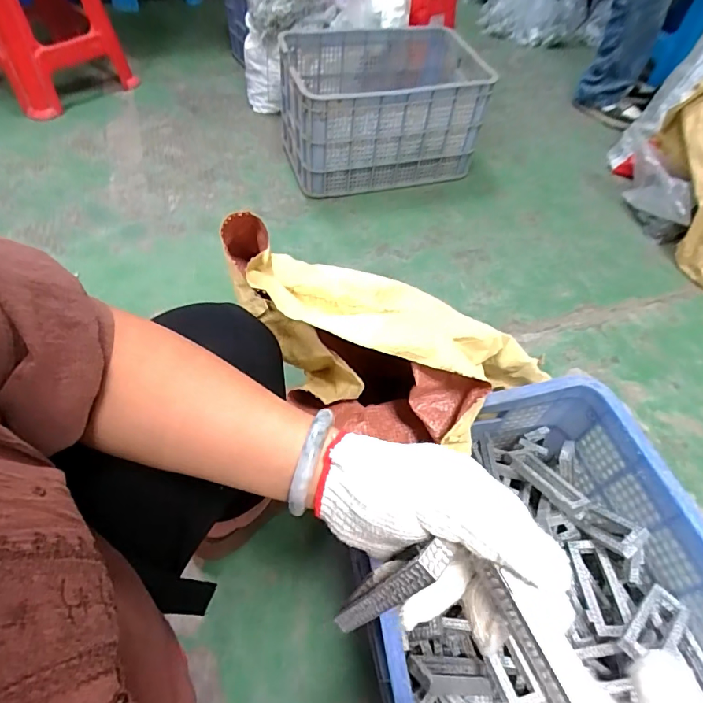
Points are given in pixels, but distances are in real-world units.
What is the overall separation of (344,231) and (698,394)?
0.878 m

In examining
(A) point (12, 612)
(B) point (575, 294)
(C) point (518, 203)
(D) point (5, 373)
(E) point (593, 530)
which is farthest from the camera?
(C) point (518, 203)

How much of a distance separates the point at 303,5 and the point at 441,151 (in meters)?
0.585

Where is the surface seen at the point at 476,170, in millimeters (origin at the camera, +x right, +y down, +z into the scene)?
(393, -569, 1423)

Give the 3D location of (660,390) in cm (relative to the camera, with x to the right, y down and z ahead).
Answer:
(64.0, 8.2, 93.7)

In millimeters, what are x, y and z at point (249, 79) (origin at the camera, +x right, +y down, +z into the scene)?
(-321, -858, 1425)

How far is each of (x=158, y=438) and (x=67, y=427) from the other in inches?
1.98

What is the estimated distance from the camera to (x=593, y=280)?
1.145 metres

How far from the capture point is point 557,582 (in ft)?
0.674

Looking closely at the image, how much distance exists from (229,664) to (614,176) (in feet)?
5.403

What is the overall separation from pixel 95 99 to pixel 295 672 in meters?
1.704

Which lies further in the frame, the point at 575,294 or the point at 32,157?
the point at 32,157

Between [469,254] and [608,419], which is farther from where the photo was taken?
[469,254]

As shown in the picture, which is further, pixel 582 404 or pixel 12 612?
pixel 582 404

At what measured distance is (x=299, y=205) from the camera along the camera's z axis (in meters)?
1.233

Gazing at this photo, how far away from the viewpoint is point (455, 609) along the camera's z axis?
1.690 feet

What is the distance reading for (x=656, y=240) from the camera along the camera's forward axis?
126.1 centimetres

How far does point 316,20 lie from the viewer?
137.2 cm

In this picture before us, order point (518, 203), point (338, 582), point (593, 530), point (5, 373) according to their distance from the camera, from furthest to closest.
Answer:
point (518, 203)
point (338, 582)
point (593, 530)
point (5, 373)

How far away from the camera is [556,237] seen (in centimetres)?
125.2

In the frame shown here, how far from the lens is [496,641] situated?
23.1 cm

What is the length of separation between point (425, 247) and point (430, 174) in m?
0.321

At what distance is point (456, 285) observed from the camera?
1.118 metres
